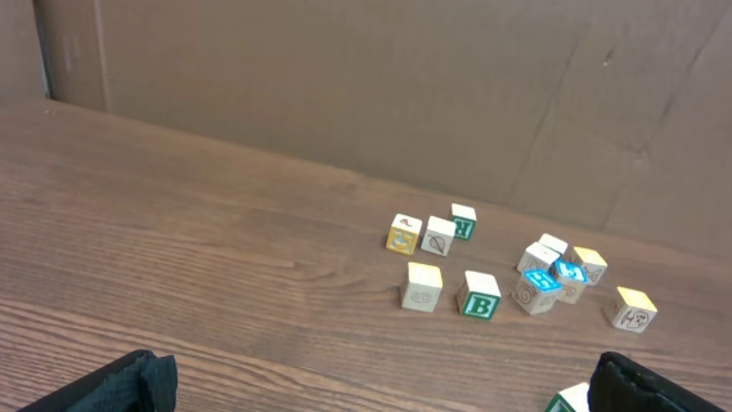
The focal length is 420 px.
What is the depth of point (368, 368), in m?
0.316
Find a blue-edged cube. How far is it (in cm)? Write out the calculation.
Pixel: (538, 289)
Endpoints: (521, 276), (552, 307)
Size in the image = √((552 - 521)² + (307 - 276)²) = 44 px
Physical size ≈ 4.3 cm
Distance from the camera = focal length · physical size / size in the image = 420 · 4.3 / 44 = 41.0 cm
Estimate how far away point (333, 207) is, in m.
0.520
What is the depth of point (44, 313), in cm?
29.6
